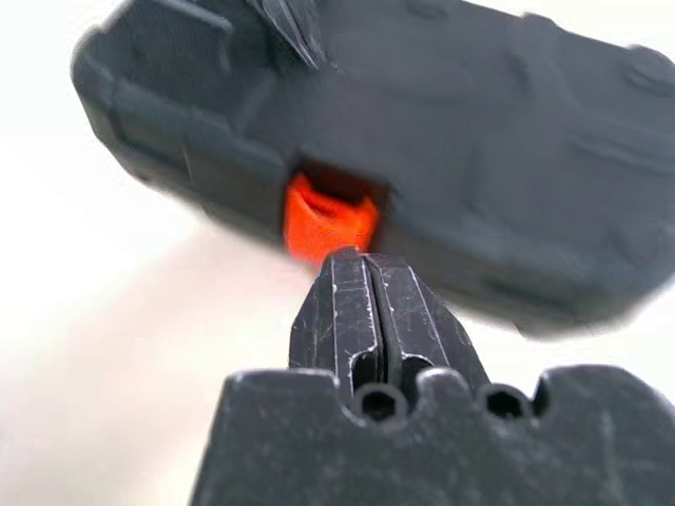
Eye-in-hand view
Operator: Check whether the distance from the camera to the surface at column 405, row 93 is below 3 in. Reply YES or NO.
Robot: NO
Operator: How far is the surface at column 101, row 112 away from the surface at column 95, row 120 in inches? Leave out the unit.
Robot: 0.4
Operator: What distance separates the surface at column 95, row 120 from the camera in inches? Leave out the unit.
Robot: 6.4
Operator: For this image, determine the depth of the surface at column 110, row 137. Answer in inches. Leave out the unit.
Robot: 6.5
Operator: Depth-wise, which is further back, the surface at column 634, row 142 or the surface at column 604, row 302?
Robot: surface at column 634, row 142
Operator: Answer this for the image: the surface at column 529, row 271 closer to the camera than the surface at column 101, row 112? Reply YES or NO.
Robot: YES
Operator: Roughly how far is the surface at column 604, row 302 from the surface at column 110, row 137 in the actual scene in inches? Leave out the unit.
Robot: 7.5
